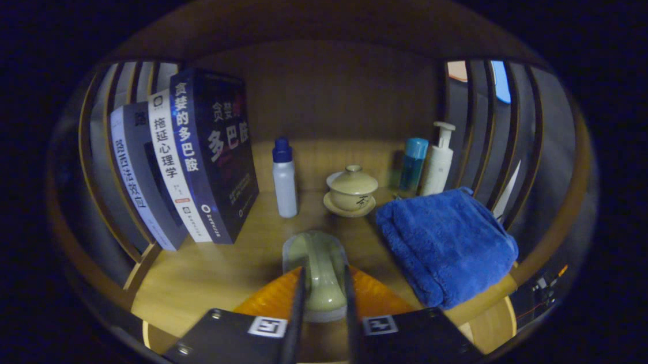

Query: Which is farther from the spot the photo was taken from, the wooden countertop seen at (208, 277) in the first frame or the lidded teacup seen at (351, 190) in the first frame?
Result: lidded teacup
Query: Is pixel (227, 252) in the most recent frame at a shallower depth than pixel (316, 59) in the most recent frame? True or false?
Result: true
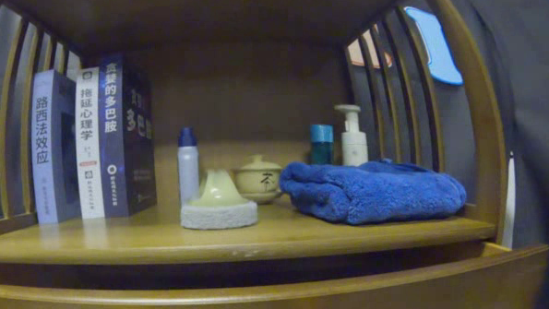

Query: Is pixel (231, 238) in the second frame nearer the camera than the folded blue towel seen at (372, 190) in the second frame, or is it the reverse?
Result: pixel (231, 238) in the second frame
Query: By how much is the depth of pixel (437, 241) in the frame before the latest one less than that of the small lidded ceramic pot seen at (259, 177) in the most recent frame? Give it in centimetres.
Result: 28.4
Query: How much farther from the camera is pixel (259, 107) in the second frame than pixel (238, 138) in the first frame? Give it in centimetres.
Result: 32.1
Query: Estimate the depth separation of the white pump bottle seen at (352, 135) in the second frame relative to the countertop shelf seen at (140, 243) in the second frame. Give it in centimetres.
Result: 32.7
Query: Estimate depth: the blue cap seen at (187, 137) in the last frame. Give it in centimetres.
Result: 44.8
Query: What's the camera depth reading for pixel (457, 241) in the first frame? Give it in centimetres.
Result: 15.4
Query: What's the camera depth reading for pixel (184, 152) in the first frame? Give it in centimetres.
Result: 16.1
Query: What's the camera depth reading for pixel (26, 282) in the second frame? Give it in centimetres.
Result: 15.7
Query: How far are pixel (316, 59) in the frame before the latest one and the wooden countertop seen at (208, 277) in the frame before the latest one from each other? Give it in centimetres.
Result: 41.7
